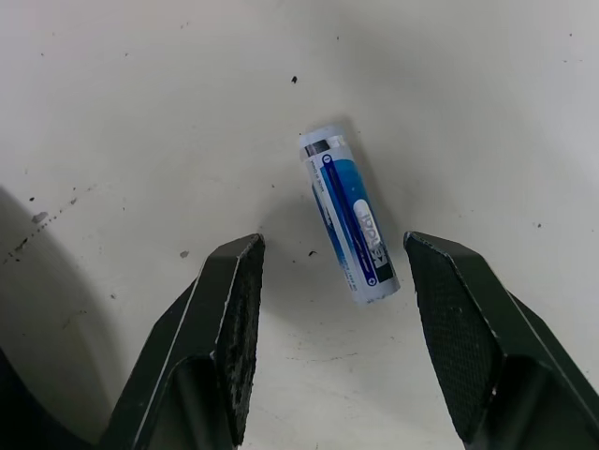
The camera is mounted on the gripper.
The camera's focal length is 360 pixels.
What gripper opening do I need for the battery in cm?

Around 1.3 cm, I'd say.

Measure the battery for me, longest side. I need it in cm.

Around 4.9 cm, longest side.

